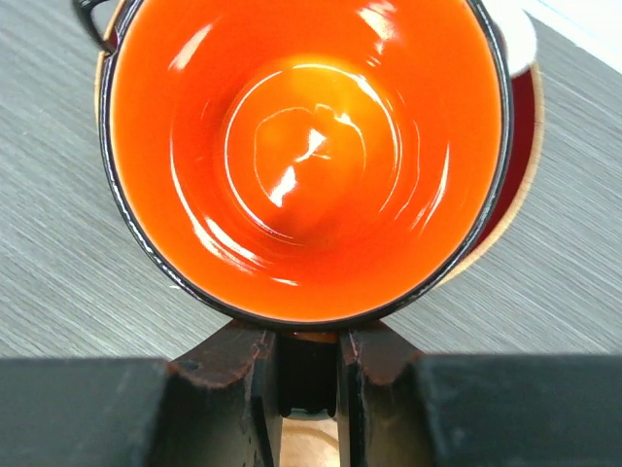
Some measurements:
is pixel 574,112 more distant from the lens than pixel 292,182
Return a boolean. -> true
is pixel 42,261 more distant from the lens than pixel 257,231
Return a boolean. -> true
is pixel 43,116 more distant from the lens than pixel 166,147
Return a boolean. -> true
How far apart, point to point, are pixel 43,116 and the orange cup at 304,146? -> 258 mm
